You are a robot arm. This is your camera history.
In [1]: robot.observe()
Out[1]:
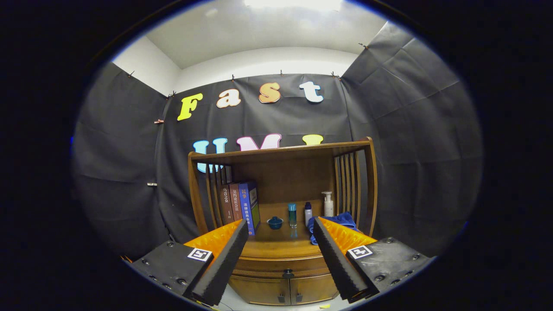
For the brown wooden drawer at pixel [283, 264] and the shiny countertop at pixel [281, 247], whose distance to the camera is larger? The shiny countertop
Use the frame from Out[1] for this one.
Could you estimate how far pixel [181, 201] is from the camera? ~96.8 cm
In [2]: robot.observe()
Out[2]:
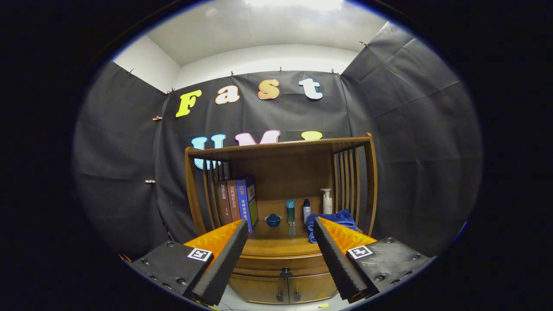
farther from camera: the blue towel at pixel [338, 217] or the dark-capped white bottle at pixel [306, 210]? The dark-capped white bottle
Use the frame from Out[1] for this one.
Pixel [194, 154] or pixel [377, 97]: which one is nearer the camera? Pixel [194, 154]
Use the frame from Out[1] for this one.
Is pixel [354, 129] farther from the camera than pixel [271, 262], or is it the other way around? Pixel [354, 129]
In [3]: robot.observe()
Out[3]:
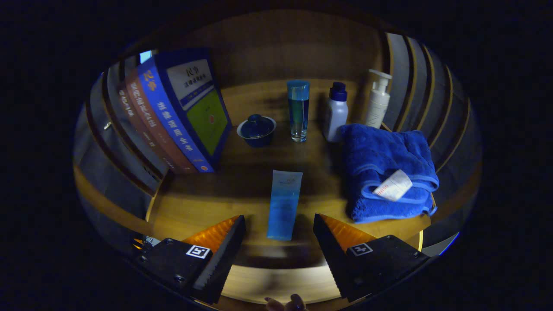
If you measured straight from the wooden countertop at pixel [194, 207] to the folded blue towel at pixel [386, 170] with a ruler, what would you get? ~27.9 cm
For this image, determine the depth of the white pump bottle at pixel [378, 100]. ~19.3 cm
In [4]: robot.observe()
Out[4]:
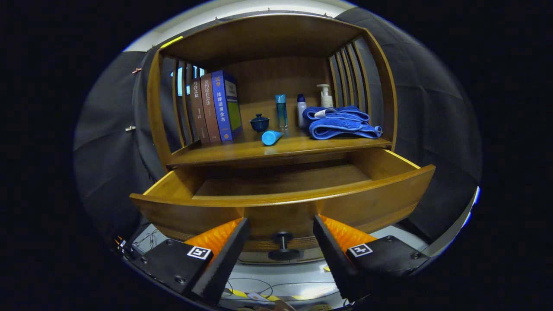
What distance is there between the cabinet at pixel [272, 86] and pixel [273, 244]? ~58.7 cm
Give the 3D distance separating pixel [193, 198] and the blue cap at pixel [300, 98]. ~48.7 cm
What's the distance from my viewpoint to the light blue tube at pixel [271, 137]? ~30.5 cm
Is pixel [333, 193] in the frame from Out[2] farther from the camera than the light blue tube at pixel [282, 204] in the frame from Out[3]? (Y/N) Y
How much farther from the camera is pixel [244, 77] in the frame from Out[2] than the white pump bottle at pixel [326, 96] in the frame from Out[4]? 75.6 cm
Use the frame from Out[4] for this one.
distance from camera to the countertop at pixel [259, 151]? ~28.0 cm
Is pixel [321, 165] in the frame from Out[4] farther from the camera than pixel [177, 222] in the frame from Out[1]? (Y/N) N
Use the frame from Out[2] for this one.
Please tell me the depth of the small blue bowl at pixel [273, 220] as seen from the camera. ~57.0 cm
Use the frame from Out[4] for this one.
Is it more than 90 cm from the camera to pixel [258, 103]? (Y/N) N
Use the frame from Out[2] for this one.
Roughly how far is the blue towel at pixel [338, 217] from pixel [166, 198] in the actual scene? ~133.3 cm
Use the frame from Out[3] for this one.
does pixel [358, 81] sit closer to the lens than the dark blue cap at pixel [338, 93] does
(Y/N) N
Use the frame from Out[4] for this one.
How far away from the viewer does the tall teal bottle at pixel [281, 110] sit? ~45.7 cm
